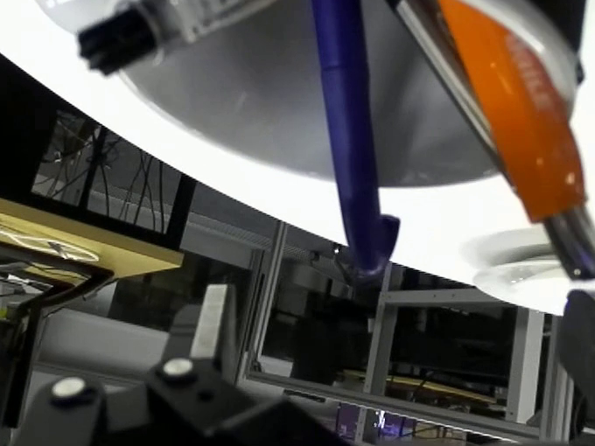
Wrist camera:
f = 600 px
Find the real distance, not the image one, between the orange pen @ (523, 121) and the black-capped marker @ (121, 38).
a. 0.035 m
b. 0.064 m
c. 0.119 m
b
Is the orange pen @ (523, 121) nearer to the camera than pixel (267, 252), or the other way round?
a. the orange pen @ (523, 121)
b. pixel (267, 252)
a
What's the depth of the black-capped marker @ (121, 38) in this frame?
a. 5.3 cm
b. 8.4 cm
b
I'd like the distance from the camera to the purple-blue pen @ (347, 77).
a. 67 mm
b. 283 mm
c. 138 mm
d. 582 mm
c
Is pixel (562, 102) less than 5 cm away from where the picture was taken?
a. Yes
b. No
b
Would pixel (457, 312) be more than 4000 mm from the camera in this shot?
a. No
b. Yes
a
